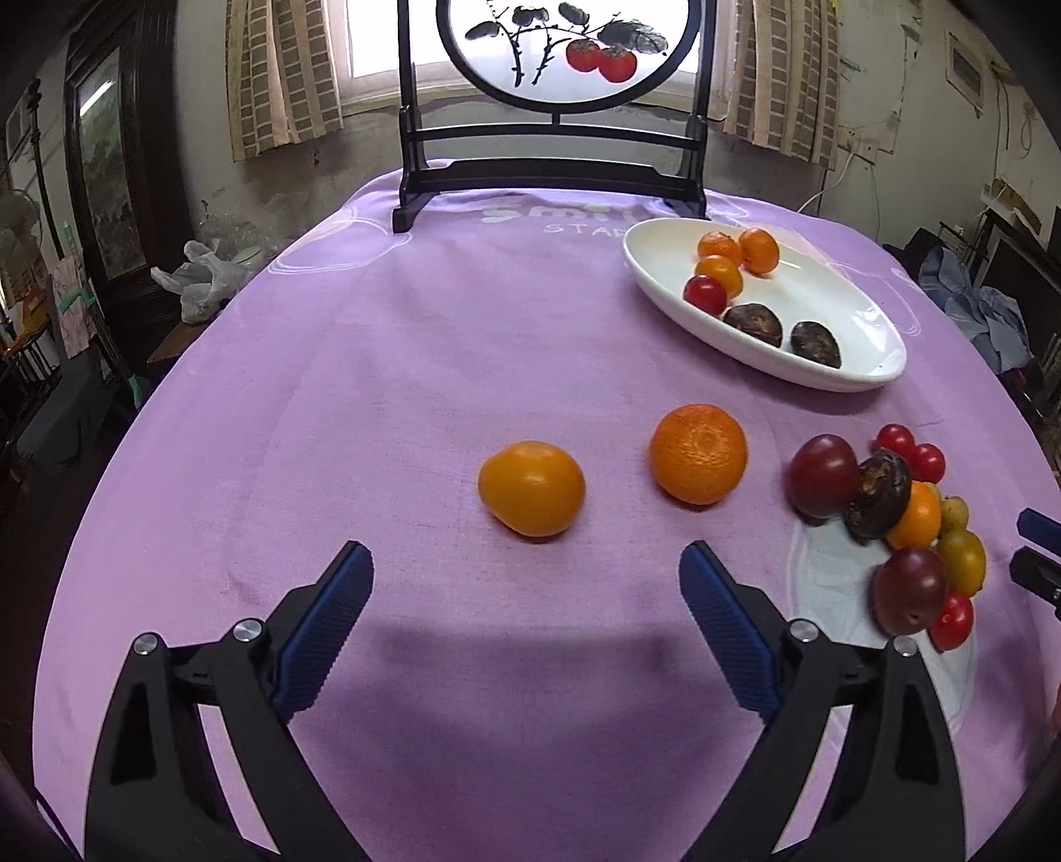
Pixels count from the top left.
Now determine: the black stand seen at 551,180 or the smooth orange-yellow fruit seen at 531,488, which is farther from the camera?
The more distant is the black stand.
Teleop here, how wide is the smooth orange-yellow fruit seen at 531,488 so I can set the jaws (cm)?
My estimate is 3.9 centimeters.
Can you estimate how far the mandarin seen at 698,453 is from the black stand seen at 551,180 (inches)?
~16.1 inches
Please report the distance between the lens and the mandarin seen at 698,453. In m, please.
The mandarin seen at 698,453 sits about 0.155 meters away.
